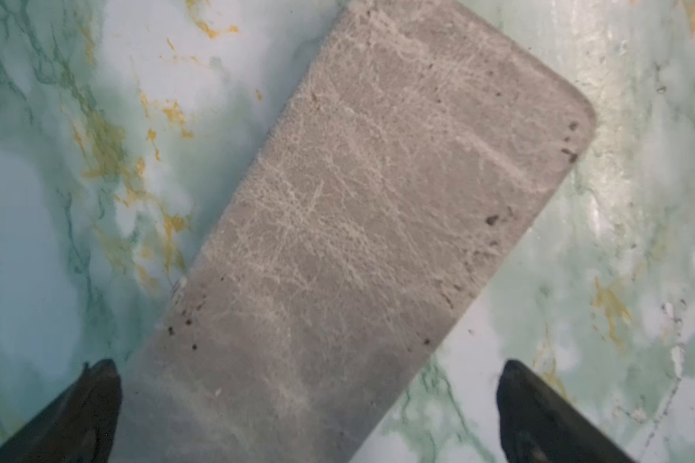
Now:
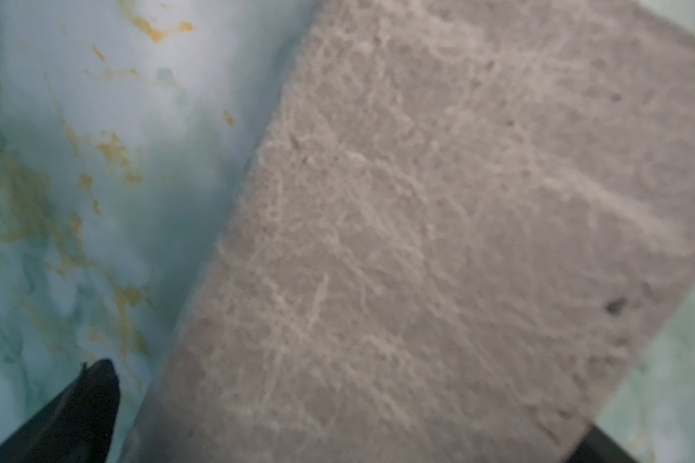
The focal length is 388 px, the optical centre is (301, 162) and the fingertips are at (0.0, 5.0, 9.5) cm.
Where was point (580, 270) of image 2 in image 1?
[472, 195]
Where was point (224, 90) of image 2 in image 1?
[257, 75]
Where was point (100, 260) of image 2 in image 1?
[156, 195]
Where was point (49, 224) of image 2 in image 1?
[121, 166]
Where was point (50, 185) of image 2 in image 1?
[125, 136]
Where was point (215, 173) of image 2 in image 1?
[245, 133]
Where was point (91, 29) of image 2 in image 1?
[166, 26]
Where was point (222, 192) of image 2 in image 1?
[250, 147]
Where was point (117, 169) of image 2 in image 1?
[175, 127]
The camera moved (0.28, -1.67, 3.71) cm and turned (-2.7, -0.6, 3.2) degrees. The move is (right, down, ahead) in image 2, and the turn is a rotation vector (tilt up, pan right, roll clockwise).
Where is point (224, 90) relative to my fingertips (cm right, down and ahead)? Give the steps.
Match in image 1: (257, 75)
Lens distortion: small, but non-square pixels can throw off triangulation
Estimated depth ≈ 8.9 cm
Right of the camera = (x − centre x) × depth ÷ focal length = (224 − 301) × 8.9 ÷ 388 = -1.8 cm
Down from the camera = (y − centre y) × depth ÷ focal length = (90 − 162) × 8.9 ÷ 388 = -1.7 cm
From the fingertips = (right, down, depth) − fingertips = (-1.8, -1.7, 8.9) − (0.0, 5.0, 9.5) = (-1.8, -6.7, -0.6) cm
If I closed now, would that point be between the fingertips? no
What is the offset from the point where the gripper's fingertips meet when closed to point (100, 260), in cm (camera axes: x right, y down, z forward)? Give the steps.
Match in image 1: (156, 195)
Lens distortion: small
Without the rotation = (156, 195) rotated by (2.7, 0.6, -3.2) degrees = (163, 184)
Parallax in y = 184 − 260 = -76 px
Pixels from centre = 184 − 162 = 22 px
Depth = (focal length × move down − pixels from centre × move ahead) ÷ parallax = (388 × (-1.67) − 22 × 3.71) ÷ (-76) = (-647.96 − 81.62) ÷ (-76) = -729.58 ÷ (-76) = 9.6 cm
Right of the camera = (x − centre x) × depth ÷ focal length = (100 − 301) × 9.6 ÷ 388 = -5.0 cm
Down from the camera = (y − centre y) × depth ÷ focal length = (260 − 162) × 9.6 ÷ 388 = 2.4 cm
From the fingertips = (right, down, depth) − fingertips = (-5.0, 2.4, 9.6) − (0.0, 5.0, 9.5) = (-5.0, -2.6, 0.1) cm
If I closed now, would that point be between the fingertips? no
